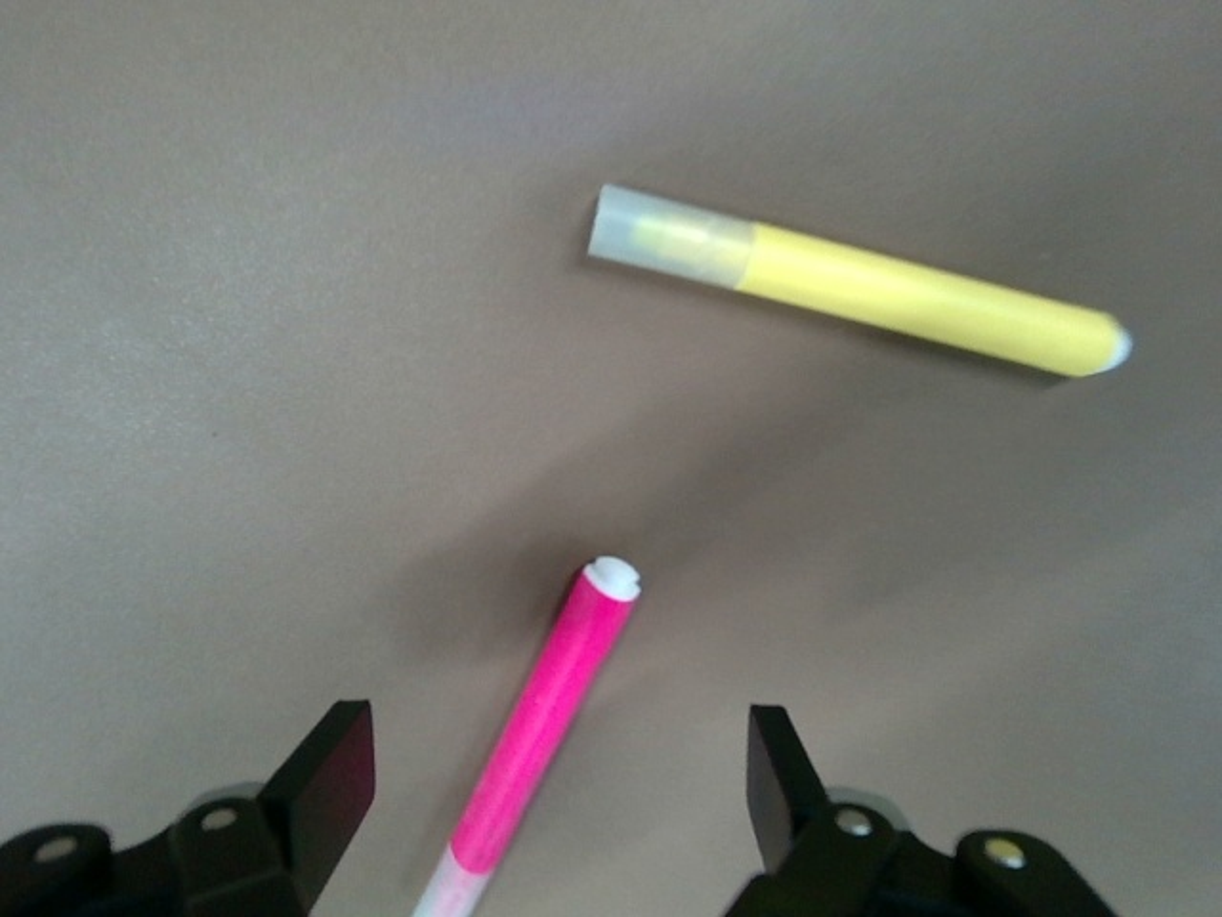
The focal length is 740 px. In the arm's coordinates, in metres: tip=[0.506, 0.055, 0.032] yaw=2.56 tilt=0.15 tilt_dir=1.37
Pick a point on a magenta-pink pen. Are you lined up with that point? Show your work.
Magenta-pink pen: at (545, 717)
Going straight down, the gripper lands at: (566, 661)
Error right in the image ≈ -0.006 m
Error up in the image ≈ -0.016 m
Image right, in the arm's axes = (cos(yaw), sin(yaw)) = (cos(2.56), sin(2.56)) = (-0.836, 0.549)
Image up, in the arm's axes = (-sin(yaw), cos(yaw)) = (-0.549, -0.836)
Move = error right * image right + error up * image up = -0.006 * (-0.836, 0.549) + (-0.016) * (-0.549, -0.836) = (0.014, 0.010) m
New position = tip + move = (0.506, 0.055) + (0.014, 0.010) = (0.520, 0.065) m
Distance to move = sqrt(0.014^2 + 0.010^2) = 0.017 m
Lined up (within 0.02 m)? 0.017 < 0.02, so yes
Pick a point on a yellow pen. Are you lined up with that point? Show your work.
Yellow pen: at (860, 283)
Going straight down, the gripper lands at: (566, 661)
Error right in the image ≈ 0.070 m
Error up in the image ≈ 0.095 m
Image right, in the arm's axes = (cos(yaw), sin(yaw)) = (cos(2.56), sin(2.56)) = (-0.836, 0.549)
Image up, in the arm's axes = (-sin(yaw), cos(yaw)) = (-0.549, -0.836)
Move = error right * image right + error up * image up = 0.070 * (-0.836, 0.549) + 0.095 * (-0.549, -0.836) = (-0.111, -0.041) m
New position = tip + move = (0.506, 0.055) + (-0.111, -0.041) = (0.395, 0.014) m
Distance to move = sqrt((-0.111)^2 + (-0.041)^2) = 0.118 m
Lined up (within 0.02 m)? 0.118 >= 0.02, so no
